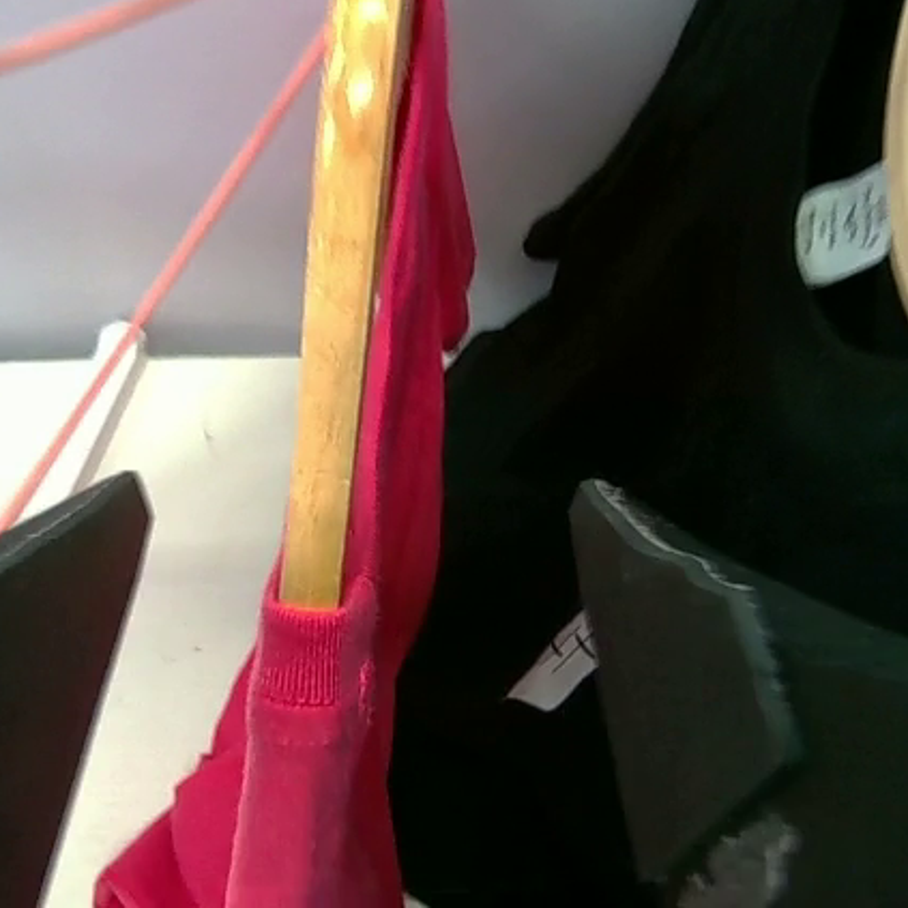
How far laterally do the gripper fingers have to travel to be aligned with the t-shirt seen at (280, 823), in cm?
Left: 1.0 cm
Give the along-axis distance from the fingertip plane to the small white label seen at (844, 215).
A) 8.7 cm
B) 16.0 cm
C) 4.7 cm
A
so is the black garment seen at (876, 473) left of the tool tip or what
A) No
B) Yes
A
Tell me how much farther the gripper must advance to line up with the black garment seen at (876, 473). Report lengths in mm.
5 mm
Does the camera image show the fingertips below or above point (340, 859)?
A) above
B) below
A
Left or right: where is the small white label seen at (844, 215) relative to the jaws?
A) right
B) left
A
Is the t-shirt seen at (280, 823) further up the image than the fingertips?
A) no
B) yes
A
